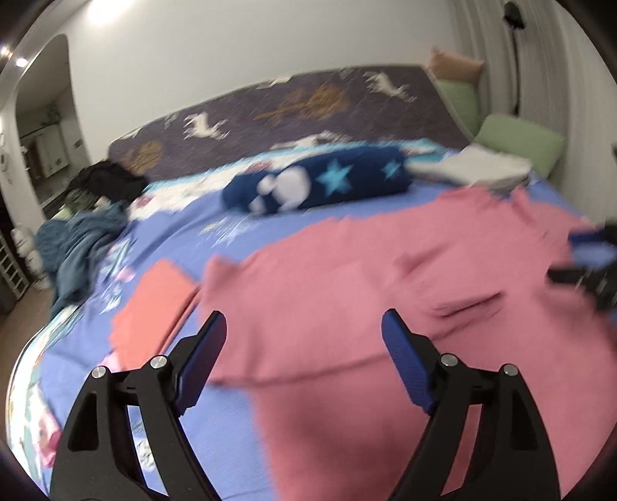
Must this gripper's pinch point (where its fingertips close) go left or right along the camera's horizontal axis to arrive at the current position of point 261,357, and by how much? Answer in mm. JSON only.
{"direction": "left", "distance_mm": 36}

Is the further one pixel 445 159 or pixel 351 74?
pixel 351 74

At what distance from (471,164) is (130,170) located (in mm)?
1425

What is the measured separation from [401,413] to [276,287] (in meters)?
0.168

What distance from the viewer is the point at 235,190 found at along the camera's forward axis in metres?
0.437

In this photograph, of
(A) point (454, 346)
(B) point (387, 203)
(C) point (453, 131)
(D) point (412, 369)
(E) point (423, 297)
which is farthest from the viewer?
(C) point (453, 131)

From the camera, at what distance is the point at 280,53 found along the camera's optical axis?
0.950 m

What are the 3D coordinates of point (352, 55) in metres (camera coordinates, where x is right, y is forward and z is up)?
(0.257, 0.976, 1.089)

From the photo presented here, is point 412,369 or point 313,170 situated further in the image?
point 313,170

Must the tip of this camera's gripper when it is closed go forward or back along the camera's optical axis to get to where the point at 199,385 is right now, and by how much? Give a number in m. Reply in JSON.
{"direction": "back", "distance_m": 0.056}

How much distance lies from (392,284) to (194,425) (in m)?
0.223

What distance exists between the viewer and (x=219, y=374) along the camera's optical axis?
0.556 ft

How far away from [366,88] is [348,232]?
1.070m

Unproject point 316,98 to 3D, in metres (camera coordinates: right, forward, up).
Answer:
(0.049, 0.973, 0.732)

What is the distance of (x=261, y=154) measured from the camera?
83.7cm

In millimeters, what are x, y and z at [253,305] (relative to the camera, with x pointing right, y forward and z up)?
(-51, 224, -53)

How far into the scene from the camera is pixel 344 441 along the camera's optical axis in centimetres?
11.3

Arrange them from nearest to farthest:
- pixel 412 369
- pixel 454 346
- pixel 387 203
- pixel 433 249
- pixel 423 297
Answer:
1. pixel 412 369
2. pixel 454 346
3. pixel 423 297
4. pixel 433 249
5. pixel 387 203

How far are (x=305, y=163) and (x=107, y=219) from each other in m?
0.708

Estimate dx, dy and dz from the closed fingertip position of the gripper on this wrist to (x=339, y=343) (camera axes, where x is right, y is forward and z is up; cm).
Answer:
(2.7, 4.6, -3.9)

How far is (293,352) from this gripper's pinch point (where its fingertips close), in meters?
0.067

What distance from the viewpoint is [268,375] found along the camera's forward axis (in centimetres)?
16.3

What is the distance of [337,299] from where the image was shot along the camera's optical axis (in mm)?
214

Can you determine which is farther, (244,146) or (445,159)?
(244,146)

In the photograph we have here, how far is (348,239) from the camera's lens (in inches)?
11.24

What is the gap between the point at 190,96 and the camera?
3.254 ft

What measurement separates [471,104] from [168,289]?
1690 millimetres
